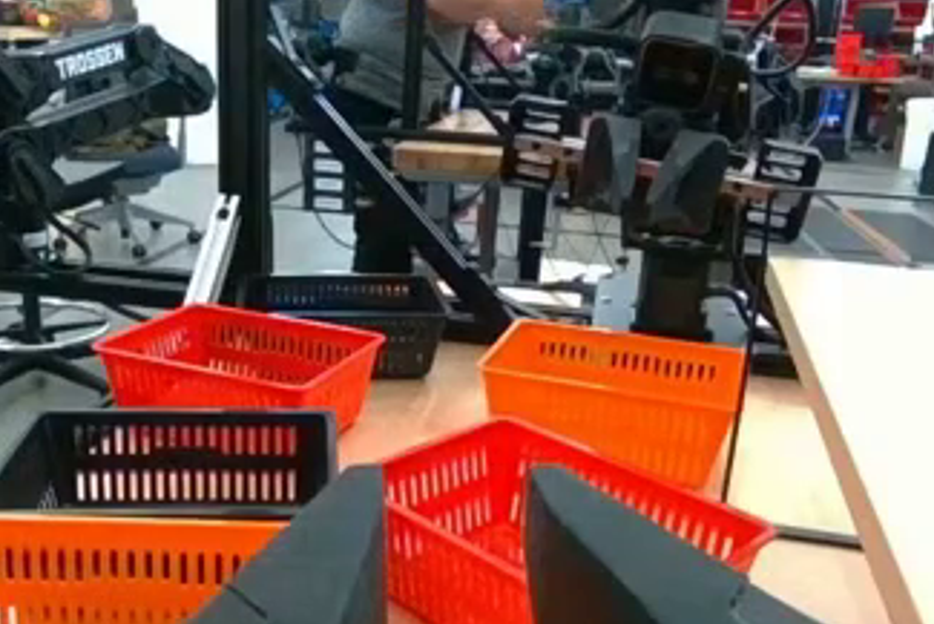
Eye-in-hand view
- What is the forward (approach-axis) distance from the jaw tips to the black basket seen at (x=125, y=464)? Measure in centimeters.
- 34.0 centimeters.
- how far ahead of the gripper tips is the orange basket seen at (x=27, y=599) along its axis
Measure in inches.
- That'd be 8.8 inches.
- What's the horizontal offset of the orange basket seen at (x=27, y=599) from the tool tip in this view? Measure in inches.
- Maybe 6.1 inches left.
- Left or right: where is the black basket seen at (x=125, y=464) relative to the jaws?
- left
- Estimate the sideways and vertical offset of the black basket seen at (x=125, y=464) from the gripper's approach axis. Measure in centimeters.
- The gripper should go 14.5 centimeters left and 16.8 centimeters down.
